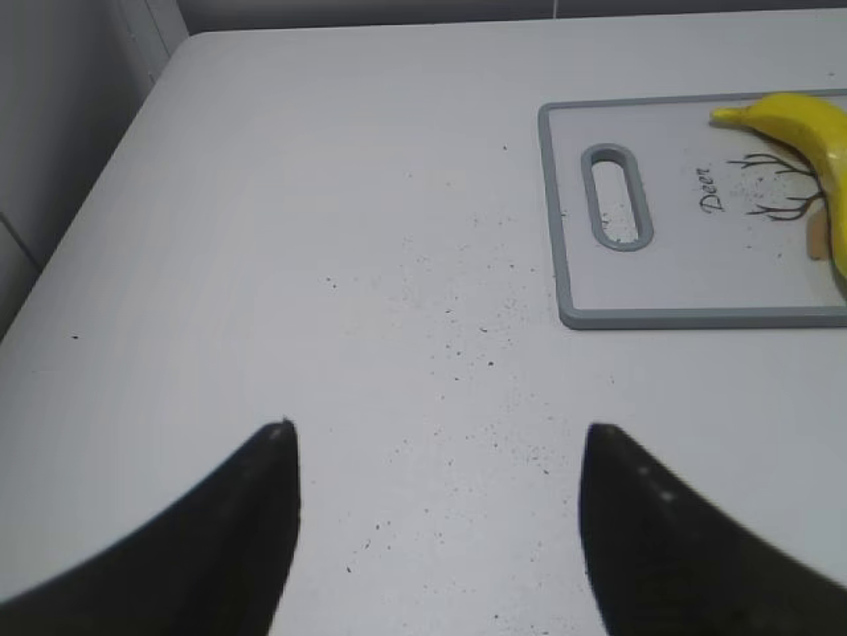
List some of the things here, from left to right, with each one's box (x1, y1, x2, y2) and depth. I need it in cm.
gray cutting board: [539, 94, 847, 329]; 42.5 cm
yellow banana: [712, 93, 847, 277]; 45.4 cm

